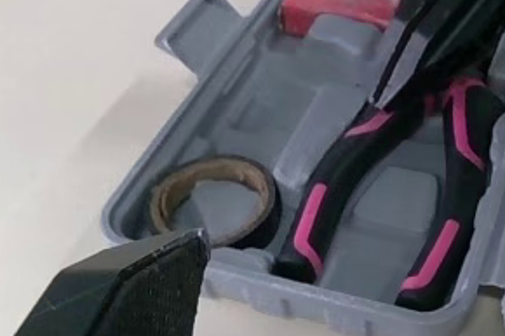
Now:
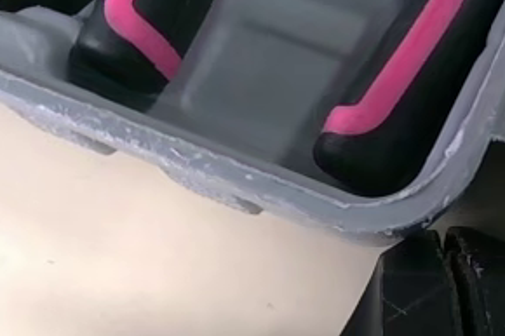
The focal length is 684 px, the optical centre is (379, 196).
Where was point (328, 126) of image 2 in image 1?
[404, 286]
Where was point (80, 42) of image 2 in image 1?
[278, 259]
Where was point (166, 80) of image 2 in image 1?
[316, 276]
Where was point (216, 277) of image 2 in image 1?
out of view
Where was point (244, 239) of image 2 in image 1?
out of view
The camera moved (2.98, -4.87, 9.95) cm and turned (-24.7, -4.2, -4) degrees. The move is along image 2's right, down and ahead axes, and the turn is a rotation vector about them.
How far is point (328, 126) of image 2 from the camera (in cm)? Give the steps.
In image 1: (404, 286)
Lens distortion: small
Corrected for the turn = (404, 286) rotated by (24.7, 4.2, 4) degrees = (461, -12)
Parallax in y = -12 − 126 = -138 px
Pixels from centre = -12 − 196 = -208 px
Depth = (focal length × move down − pixels from centre × move ahead) / parallax = (684 × (-4.87) − (-208) × 9.95) / (-138) = (-3331.08 − (-2069.6)) / (-138) = -1261.48 / (-138) = 9.1 cm
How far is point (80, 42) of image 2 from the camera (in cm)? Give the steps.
In image 1: (278, 259)
Lens distortion: small
Corrected for the turn = (278, 259) rotated by (24.7, 4.2, 4) degrees = (332, -51)
Parallax in x = 332 − 80 = 252 px
Pixels from centre = 332 − 379 = -47 px
Depth = (focal length × move right − pixels from centre × move ahead) / parallax = (684 × 2.98 − (-47) × 9.95) / 252 = (2038.32 − (-467.65)) / 252 = 2505.97 / 252 = 9.9 cm
